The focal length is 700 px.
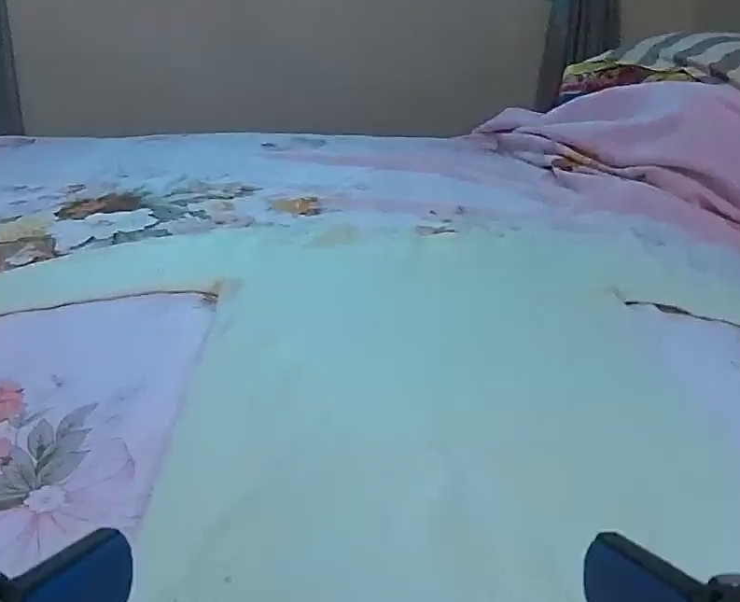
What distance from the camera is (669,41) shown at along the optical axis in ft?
3.952

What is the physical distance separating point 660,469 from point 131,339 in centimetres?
38.5

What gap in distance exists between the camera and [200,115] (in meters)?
2.034

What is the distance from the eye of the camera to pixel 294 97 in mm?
2036

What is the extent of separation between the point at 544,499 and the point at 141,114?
1.974 m

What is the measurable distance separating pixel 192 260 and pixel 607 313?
0.396 m

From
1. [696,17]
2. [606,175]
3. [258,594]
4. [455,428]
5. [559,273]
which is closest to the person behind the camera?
[258,594]

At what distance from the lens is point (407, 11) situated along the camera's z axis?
195.9 cm

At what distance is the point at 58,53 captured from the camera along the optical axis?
1937mm

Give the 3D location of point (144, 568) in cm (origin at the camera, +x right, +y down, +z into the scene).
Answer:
(-10.6, 12.3, 29.5)

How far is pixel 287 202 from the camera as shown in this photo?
0.893 meters

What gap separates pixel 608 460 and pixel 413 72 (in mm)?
1810

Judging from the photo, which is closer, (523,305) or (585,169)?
(523,305)

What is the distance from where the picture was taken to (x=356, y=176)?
104.1cm

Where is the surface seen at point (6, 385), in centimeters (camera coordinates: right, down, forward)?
(-25.4, 5.5, 43.7)

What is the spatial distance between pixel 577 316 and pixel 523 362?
0.111 metres

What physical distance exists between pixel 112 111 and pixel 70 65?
0.211m

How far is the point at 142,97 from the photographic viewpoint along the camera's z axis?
2006 mm

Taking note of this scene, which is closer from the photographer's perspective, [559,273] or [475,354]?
[475,354]

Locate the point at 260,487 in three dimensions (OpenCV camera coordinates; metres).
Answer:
(-0.058, 0.098, 0.355)

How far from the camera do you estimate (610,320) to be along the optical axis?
0.583m

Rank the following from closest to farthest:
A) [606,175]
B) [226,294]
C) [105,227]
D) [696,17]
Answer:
1. [226,294]
2. [105,227]
3. [606,175]
4. [696,17]

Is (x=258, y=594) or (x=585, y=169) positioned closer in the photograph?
(x=258, y=594)
